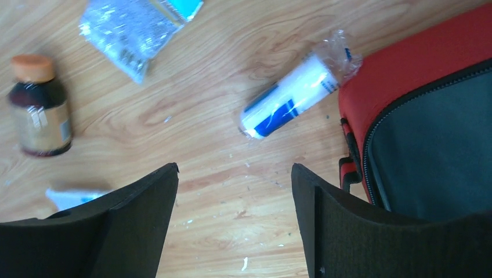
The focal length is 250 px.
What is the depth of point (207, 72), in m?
0.229
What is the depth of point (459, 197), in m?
0.244
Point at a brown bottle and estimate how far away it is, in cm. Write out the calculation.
Pixel: (36, 95)
Endpoints: (32, 54), (45, 156)
Size in pixels = √((45 − 32)² + (156 − 54)²) = 103 px
True size ≈ 10.1 cm
Distance from the camera = focal length × true size ÷ size in pixels = 250 × 10.1 ÷ 103 = 24.5 cm
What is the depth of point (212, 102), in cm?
24.3
